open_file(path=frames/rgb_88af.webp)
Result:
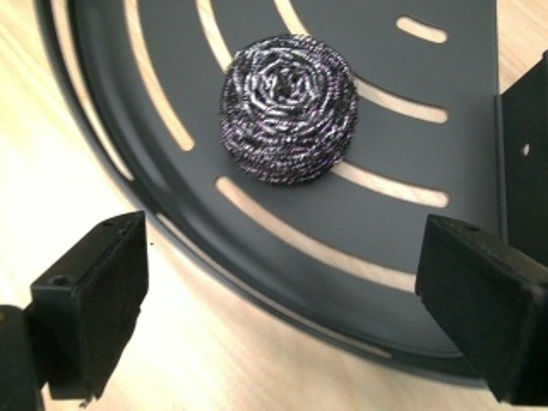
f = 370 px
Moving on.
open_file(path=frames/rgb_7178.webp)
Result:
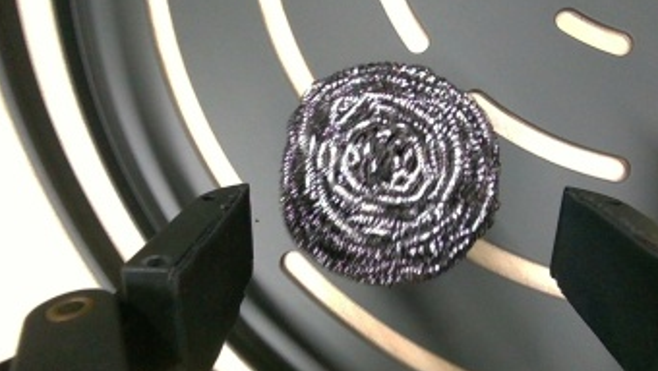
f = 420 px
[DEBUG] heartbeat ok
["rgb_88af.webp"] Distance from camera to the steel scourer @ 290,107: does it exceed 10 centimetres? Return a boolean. true
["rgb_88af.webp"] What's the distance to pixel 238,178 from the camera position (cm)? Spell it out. eighteen centimetres
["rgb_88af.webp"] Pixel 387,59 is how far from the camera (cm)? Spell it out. nineteen centimetres
